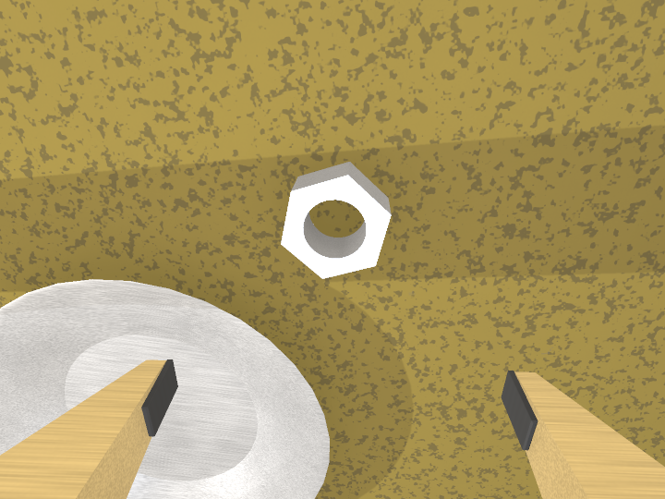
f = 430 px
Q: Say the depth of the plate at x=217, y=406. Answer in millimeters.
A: 232 millimeters
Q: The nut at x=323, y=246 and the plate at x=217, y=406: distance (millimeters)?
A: 116 millimeters
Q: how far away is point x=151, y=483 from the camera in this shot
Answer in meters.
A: 0.261 meters
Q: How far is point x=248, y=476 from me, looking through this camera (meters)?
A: 0.249 meters
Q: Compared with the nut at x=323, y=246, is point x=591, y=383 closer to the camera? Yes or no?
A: No
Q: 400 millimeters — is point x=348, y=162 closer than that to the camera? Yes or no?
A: Yes
